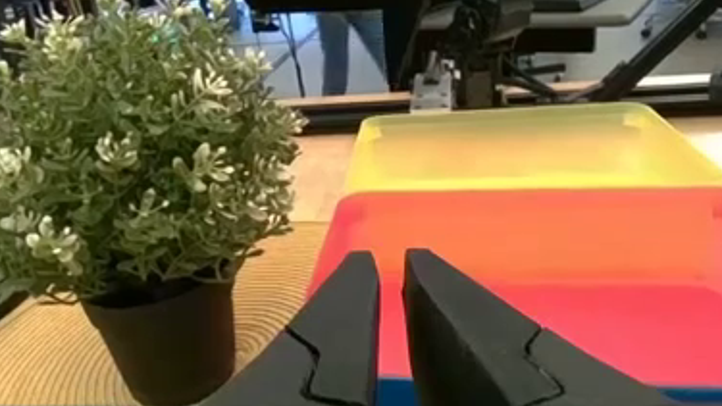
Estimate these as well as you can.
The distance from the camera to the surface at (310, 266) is 0.481 meters.
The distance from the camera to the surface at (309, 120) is 0.786 meters.
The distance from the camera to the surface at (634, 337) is 0.374 meters.
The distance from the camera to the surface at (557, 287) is 0.427 meters.
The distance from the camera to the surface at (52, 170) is 0.275 meters.
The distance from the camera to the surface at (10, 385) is 0.377 meters.
